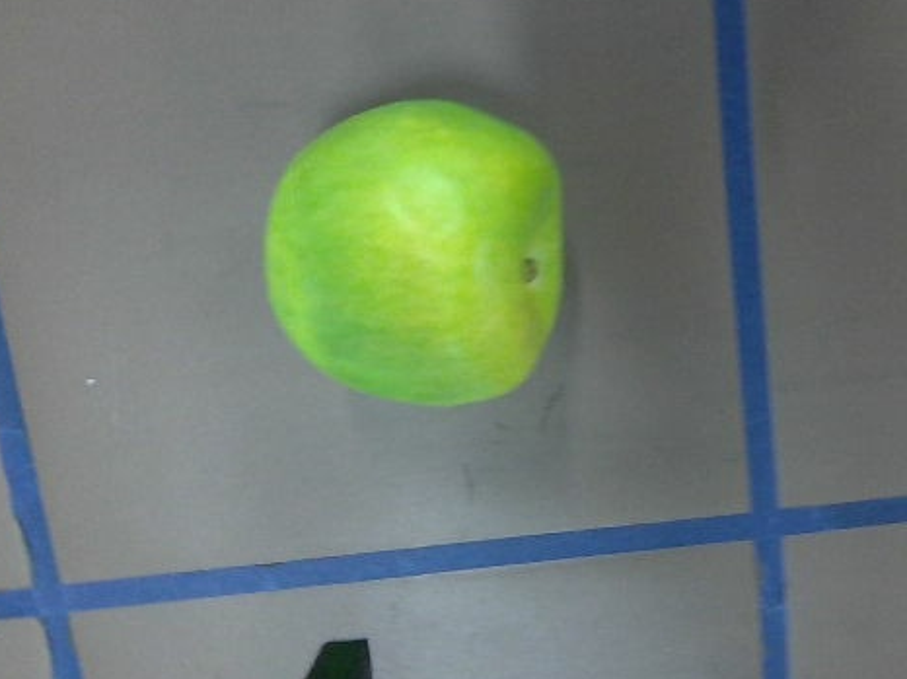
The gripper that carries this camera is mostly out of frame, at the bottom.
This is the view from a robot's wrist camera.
the apple offset from gripper (L/R): left 49 mm
Up/down to aim the gripper at the apple (camera frame): up
estimated depth of the apple: 220 mm
